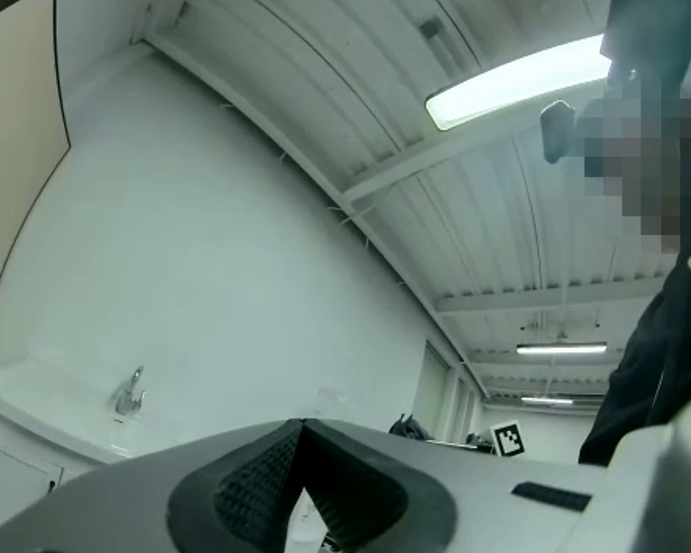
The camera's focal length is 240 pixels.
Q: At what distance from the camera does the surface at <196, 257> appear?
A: Approx. 1195 mm
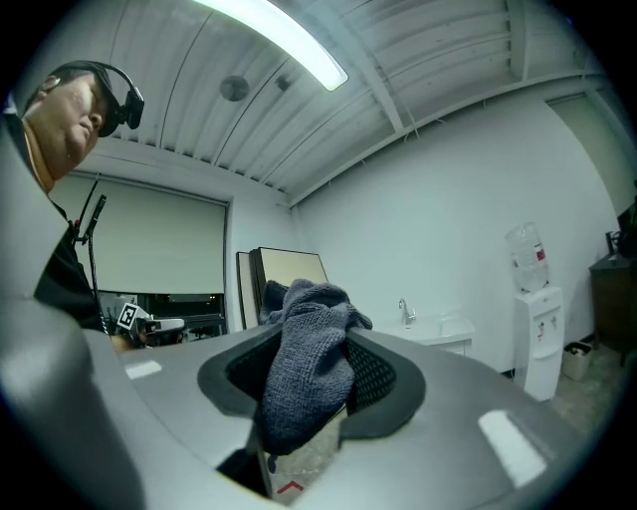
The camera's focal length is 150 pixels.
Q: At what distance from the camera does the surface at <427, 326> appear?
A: Approx. 1165 mm
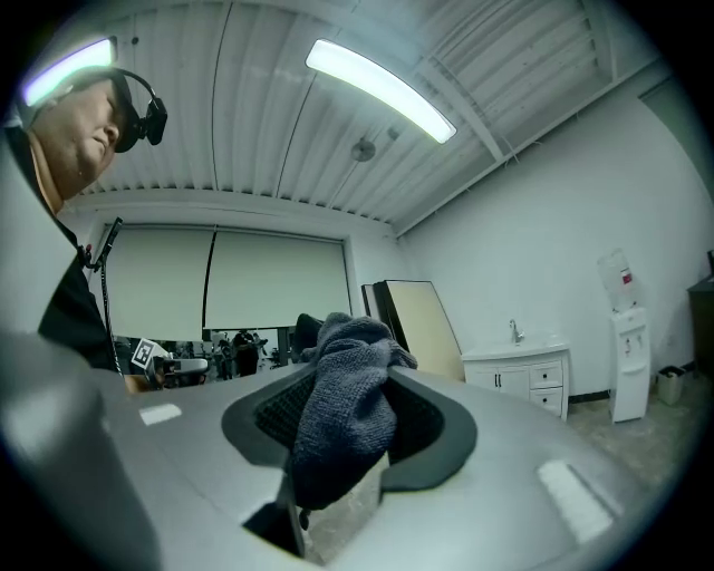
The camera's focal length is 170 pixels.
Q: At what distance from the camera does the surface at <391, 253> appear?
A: Approx. 2832 mm
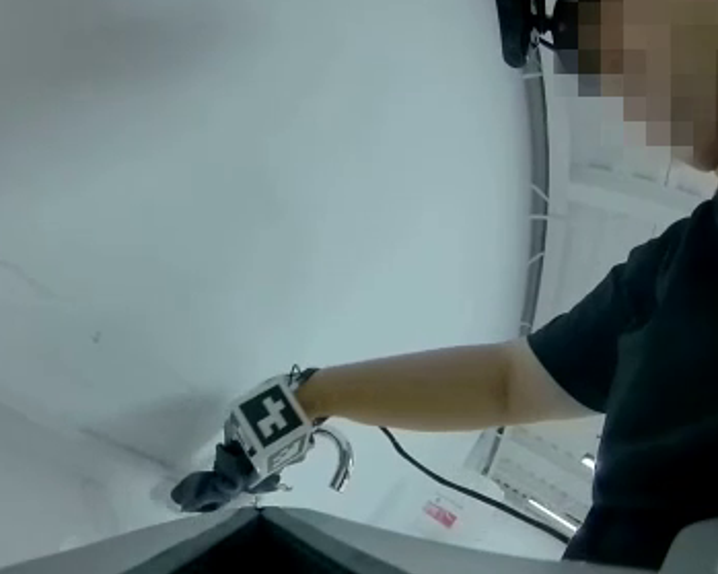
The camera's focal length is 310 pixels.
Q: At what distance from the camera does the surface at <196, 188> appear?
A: Approx. 351 mm
